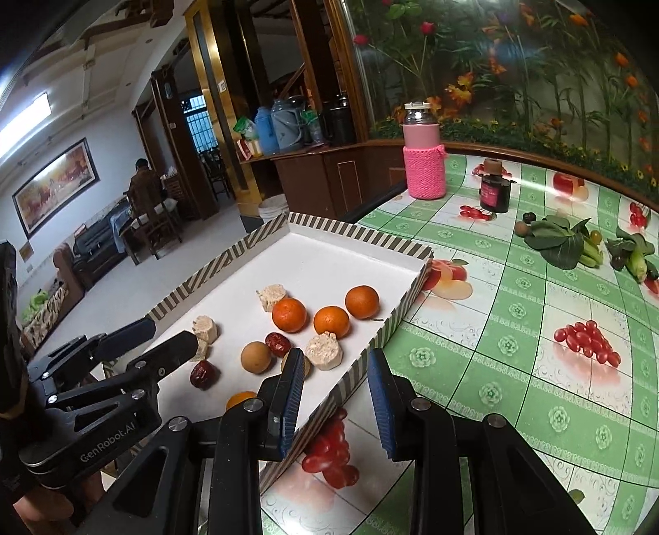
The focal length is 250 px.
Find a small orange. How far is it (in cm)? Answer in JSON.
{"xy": [330, 318], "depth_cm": 21.1}
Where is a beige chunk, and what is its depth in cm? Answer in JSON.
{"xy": [323, 350], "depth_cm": 19.8}
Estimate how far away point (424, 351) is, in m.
0.20
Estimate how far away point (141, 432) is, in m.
0.07
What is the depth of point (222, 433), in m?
0.06
